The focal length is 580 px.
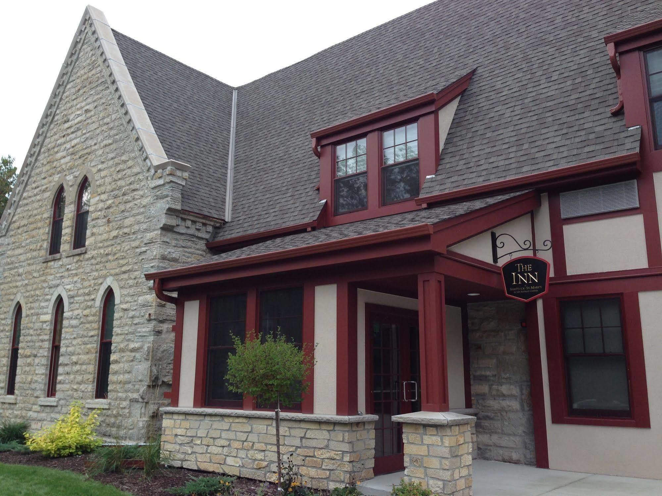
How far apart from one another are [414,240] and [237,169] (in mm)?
9154

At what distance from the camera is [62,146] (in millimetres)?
15492

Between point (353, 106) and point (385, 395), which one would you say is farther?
point (353, 106)

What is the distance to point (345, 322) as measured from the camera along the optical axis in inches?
314

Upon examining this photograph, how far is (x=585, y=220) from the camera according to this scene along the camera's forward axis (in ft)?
28.3

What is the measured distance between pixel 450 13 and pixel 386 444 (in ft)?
34.1

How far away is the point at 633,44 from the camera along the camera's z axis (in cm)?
859

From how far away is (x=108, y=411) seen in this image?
38.7 feet

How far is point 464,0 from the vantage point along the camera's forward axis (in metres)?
14.0

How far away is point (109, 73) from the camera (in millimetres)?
14531

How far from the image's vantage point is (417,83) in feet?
40.0

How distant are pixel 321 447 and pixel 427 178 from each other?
4973 mm

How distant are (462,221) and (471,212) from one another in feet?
0.72

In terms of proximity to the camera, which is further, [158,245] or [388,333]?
[158,245]

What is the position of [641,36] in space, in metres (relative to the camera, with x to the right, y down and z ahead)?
(4.57, -3.12, 8.50)

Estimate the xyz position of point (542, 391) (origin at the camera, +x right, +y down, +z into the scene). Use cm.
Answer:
(315, 213, 859)

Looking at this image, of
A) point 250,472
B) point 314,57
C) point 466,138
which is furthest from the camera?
point 314,57

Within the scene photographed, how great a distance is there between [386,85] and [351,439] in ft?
27.2

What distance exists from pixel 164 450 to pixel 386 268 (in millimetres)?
5092

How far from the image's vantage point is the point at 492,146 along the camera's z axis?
389 inches

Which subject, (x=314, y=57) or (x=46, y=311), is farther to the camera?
(x=314, y=57)

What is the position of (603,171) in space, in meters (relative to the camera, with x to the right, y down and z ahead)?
(3.90, -1.09, 8.27)

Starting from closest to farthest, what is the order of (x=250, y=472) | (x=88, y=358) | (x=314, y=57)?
(x=250, y=472), (x=88, y=358), (x=314, y=57)
